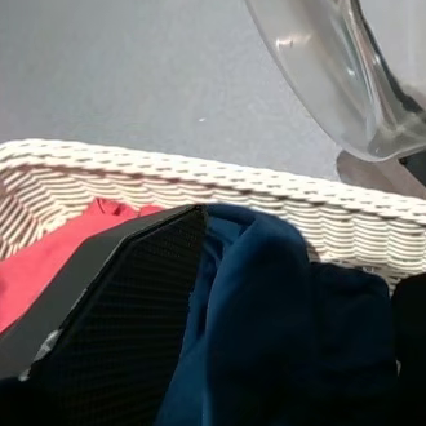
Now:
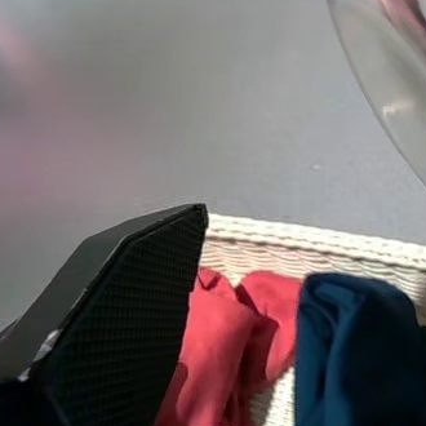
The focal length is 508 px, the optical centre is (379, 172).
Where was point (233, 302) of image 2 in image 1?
hidden
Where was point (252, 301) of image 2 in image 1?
hidden
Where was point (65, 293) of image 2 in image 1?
on the gripper
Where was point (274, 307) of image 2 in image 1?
hidden
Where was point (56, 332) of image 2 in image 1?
on the gripper
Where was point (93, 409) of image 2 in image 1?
on the gripper
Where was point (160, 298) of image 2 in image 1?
on the gripper
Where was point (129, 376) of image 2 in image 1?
on the gripper
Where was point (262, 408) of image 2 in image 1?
hidden
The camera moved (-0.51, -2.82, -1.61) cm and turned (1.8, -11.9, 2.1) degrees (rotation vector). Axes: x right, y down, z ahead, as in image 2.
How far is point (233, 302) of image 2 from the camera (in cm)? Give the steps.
In image 1: hidden, so can't triangulate
Depth ≈ 31.6 cm
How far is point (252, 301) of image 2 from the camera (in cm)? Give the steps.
In image 1: hidden, so can't triangulate
Depth ≈ 33.3 cm
